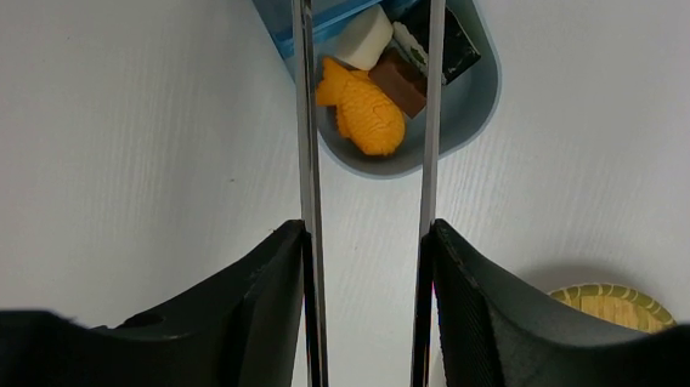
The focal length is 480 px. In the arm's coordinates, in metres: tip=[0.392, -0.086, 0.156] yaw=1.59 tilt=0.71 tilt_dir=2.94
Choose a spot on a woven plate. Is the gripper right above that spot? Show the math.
Woven plate: pixel (616, 303)
Where the gripper would land: (325, 161)
Error right in the image ≈ 0.194 m
Error up in the image ≈ -0.103 m
Image right, in the arm's axes = (cos(yaw), sin(yaw)) = (cos(1.59), sin(1.59)) = (-0.019, 1.000)
Image up, in the arm's axes = (-sin(yaw), cos(yaw)) = (-1.000, -0.019)
Move = error right × image right + error up × image up = 0.194 × (-0.019, 1.000) + (-0.103) × (-1.000, -0.019) = (0.099, 0.196) m
Goal = tip + move = (0.392, -0.086) + (0.099, 0.196) = (0.491, 0.110) m
Length of the move = √(0.099² + 0.196²) = 0.220 m
Lined up (within 0.02 m)? 0.220 ≥ 0.02, so no
